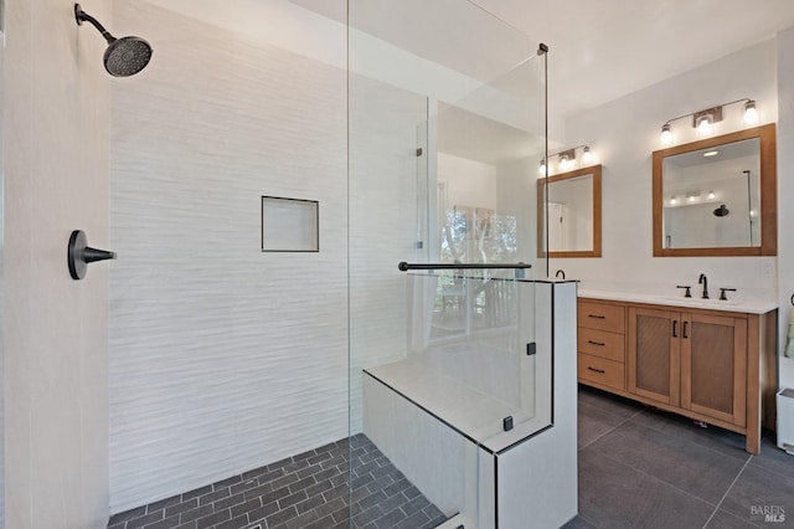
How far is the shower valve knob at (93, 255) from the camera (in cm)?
99.2
